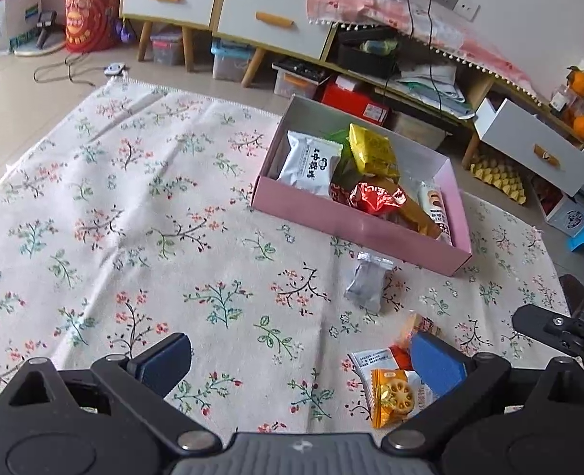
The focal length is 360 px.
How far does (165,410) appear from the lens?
67 mm

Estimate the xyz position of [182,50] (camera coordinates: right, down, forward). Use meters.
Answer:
(-0.389, -0.662, 1.096)

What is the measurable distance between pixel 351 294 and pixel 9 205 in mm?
350

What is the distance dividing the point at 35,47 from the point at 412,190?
155.4cm

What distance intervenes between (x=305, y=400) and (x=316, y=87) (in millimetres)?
1046

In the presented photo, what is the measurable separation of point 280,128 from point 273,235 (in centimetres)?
12.9

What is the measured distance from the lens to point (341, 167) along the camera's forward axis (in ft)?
1.220

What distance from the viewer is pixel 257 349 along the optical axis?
0.861 feet

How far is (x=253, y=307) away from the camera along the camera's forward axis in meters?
0.285

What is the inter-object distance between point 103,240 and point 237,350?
0.151 metres

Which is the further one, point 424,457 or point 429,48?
point 429,48

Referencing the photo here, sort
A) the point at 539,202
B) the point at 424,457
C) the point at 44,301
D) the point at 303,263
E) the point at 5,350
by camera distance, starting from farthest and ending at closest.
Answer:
the point at 539,202 → the point at 303,263 → the point at 44,301 → the point at 5,350 → the point at 424,457

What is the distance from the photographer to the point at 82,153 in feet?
1.115

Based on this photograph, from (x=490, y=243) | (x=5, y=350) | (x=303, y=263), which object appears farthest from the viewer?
(x=490, y=243)

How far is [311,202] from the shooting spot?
335 millimetres

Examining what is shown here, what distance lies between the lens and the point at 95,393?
0.257 feet

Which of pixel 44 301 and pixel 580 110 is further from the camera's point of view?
pixel 580 110

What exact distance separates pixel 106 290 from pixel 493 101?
113.3cm

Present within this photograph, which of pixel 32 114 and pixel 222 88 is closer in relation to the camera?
pixel 32 114

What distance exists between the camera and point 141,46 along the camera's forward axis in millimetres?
1072

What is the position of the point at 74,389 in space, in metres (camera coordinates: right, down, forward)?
(-0.059, 0.040, 0.077)

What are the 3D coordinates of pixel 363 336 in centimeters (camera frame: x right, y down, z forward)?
(6.2, 8.5, 29.5)

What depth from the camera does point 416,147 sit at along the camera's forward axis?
18.31 inches
